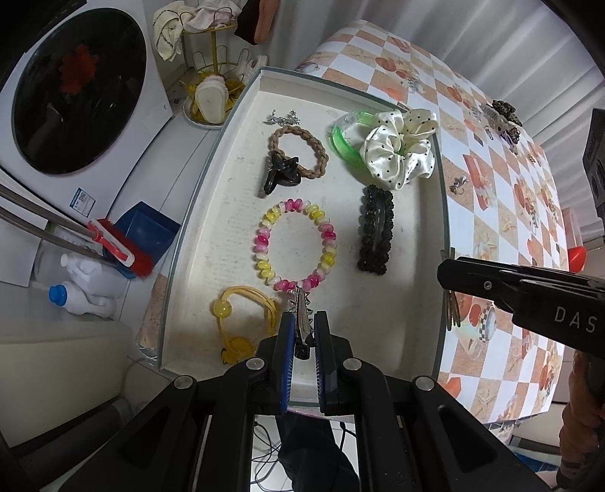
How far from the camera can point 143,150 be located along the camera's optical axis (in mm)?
690

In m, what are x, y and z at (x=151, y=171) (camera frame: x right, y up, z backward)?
(-0.605, 0.343, -0.725)

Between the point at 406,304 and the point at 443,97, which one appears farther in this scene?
the point at 443,97

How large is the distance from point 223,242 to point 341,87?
20.0 centimetres

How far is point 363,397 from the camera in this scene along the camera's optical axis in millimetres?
61

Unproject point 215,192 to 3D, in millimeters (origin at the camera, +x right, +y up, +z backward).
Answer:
(-75, 55, -180)

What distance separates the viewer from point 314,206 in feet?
0.625

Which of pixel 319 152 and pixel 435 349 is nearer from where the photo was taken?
pixel 435 349

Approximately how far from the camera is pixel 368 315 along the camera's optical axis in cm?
18.4

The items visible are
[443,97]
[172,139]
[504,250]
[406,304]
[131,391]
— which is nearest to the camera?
[406,304]

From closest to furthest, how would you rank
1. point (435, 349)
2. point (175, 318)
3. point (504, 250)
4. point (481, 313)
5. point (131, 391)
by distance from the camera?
point (175, 318)
point (435, 349)
point (481, 313)
point (504, 250)
point (131, 391)

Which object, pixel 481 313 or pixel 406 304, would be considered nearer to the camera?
pixel 406 304

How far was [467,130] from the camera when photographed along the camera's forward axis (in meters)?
0.292

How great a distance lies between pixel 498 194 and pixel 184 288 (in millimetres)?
438

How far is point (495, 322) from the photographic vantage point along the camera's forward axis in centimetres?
21.7

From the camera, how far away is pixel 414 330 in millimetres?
191

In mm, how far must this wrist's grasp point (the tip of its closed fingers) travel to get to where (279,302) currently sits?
44

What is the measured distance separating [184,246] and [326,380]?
12.4 cm

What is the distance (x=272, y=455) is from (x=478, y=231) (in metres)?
0.874

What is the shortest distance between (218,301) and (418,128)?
24.0 cm

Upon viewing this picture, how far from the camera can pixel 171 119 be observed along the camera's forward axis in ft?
2.576

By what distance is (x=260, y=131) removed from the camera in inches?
7.85

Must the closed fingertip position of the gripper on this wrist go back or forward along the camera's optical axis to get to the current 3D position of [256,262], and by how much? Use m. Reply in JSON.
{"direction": "forward", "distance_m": 0.044}

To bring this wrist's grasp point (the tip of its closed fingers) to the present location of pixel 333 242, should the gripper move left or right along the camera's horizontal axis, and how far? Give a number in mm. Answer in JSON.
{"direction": "right", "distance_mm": 23}

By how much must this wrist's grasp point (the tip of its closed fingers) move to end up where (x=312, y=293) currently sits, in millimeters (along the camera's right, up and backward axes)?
(6, 8, -47)

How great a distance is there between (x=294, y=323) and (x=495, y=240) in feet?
1.002

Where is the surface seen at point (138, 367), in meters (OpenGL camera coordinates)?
(-0.573, -0.374, -0.586)
